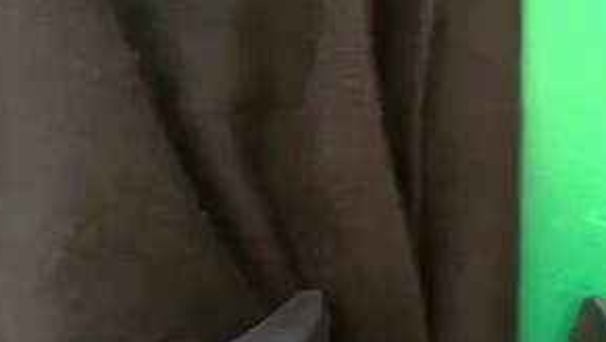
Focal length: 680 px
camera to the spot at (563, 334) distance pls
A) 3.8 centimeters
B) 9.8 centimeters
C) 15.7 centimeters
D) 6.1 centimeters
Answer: B
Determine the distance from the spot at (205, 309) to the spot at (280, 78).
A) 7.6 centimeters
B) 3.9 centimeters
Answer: B
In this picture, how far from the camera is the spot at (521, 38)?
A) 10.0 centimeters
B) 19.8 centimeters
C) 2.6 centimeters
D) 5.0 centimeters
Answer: A
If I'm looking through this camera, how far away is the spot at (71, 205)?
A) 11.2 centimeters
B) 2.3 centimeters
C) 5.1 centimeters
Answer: A
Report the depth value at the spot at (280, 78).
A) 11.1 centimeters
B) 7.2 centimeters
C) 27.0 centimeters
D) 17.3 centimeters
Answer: A
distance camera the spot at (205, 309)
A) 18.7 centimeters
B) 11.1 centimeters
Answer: B
